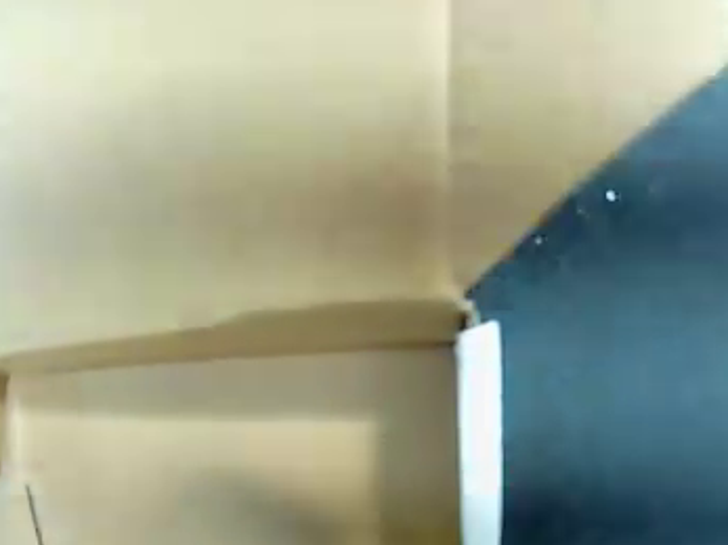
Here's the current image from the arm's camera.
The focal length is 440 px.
* **distance camera to the surface at x=693, y=68:** 9.7 cm.
* **lens-to-surface at x=259, y=254 distance:** 11.4 cm.
* **line length the surface at x=370, y=330 to the surface at x=259, y=254:** 3.7 cm.
* **closer to camera (the surface at x=254, y=86 vs the surface at x=668, y=206):** The surface at x=668, y=206.
* **the surface at x=714, y=91 depth from viewpoint:** 9.4 cm.
* **Euclidean distance the surface at x=668, y=206 to the surface at x=693, y=68:** 5.2 cm.
* **the surface at x=718, y=74 distance from viewpoint:** 9.5 cm.
* **the surface at x=370, y=330 distance to camera:** 10.1 cm.
